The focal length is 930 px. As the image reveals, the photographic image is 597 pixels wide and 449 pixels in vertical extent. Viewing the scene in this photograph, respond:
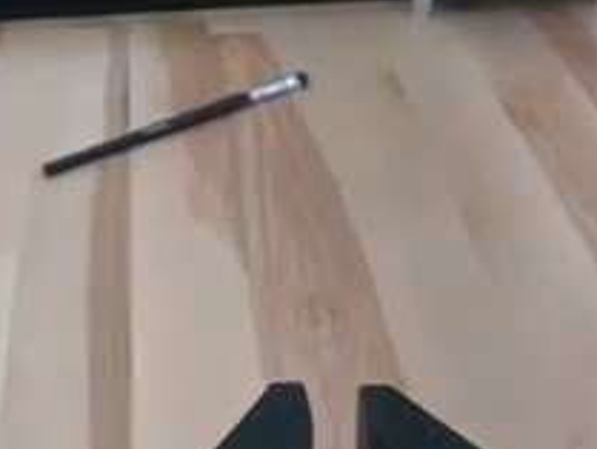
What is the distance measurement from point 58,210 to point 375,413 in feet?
0.989

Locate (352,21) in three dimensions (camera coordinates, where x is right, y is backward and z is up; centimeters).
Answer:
(2.9, -51.5, 11.1)

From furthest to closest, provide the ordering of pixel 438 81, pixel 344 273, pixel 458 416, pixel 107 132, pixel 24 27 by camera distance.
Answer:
1. pixel 24 27
2. pixel 438 81
3. pixel 107 132
4. pixel 344 273
5. pixel 458 416

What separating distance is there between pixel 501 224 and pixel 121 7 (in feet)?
0.842

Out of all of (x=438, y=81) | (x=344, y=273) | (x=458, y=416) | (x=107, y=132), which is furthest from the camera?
(x=438, y=81)

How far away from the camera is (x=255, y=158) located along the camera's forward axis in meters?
0.409

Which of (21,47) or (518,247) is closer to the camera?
(518,247)

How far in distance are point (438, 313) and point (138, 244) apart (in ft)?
0.387

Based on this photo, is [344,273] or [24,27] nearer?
[344,273]

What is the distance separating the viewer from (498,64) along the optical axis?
18.93 inches

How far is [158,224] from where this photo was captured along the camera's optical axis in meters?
0.371

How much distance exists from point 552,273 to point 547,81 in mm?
146

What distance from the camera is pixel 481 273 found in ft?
1.165

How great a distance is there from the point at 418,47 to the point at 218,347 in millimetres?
237

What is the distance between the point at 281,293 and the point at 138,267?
0.056 meters

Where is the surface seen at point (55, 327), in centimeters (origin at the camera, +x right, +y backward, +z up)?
(-8.7, -32.4, -3.7)

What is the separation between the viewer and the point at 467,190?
1.300ft

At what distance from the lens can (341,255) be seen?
1.182 feet

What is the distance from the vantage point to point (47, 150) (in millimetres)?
412

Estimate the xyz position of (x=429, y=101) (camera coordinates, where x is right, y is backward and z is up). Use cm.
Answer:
(6.2, -44.9, 5.8)

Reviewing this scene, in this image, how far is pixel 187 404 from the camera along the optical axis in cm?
29.9

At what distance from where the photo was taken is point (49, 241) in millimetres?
361
